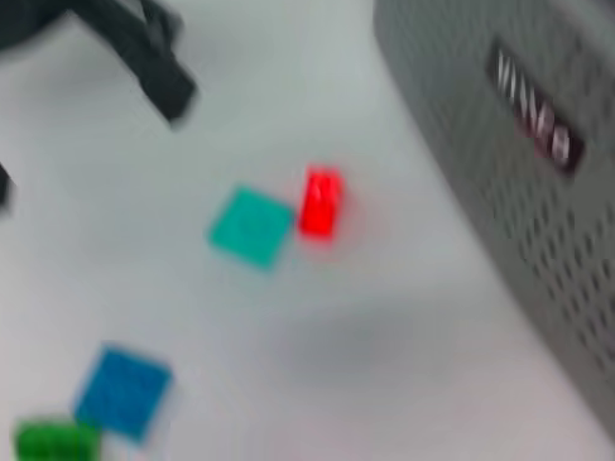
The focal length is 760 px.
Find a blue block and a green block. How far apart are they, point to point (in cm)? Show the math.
Blue block: pixel (128, 385), depth ~ 30.0 cm
Green block: pixel (47, 441), depth ~ 29.2 cm
Difference across the image ~ 3.5 cm
Depth difference = 30.0 - 29.2 = 0.8 cm
Distance = sqrt(difference across the image**2 + depth difference**2) = sqrt(3.5**2 + 0.8**2) = 3.6 cm
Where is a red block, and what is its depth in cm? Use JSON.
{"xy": [325, 182], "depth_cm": 34.7}
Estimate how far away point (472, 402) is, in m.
0.30
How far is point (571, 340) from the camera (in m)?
0.28
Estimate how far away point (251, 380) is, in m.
0.31
